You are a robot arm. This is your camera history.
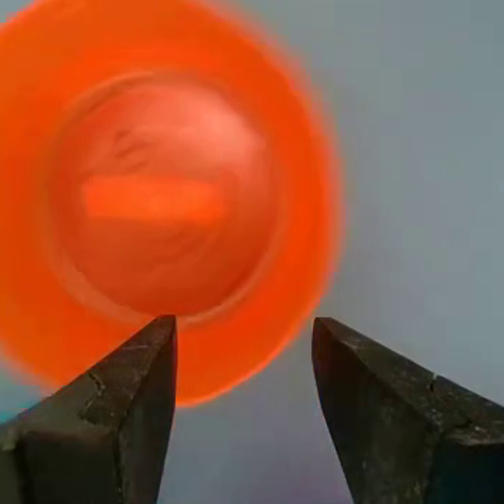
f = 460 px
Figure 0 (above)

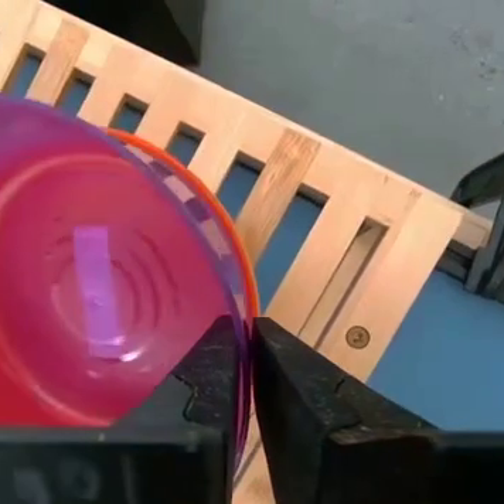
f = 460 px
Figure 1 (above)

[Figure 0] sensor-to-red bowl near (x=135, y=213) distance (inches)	6
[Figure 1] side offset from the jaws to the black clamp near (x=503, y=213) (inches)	right: 7
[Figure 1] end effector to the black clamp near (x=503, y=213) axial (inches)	7
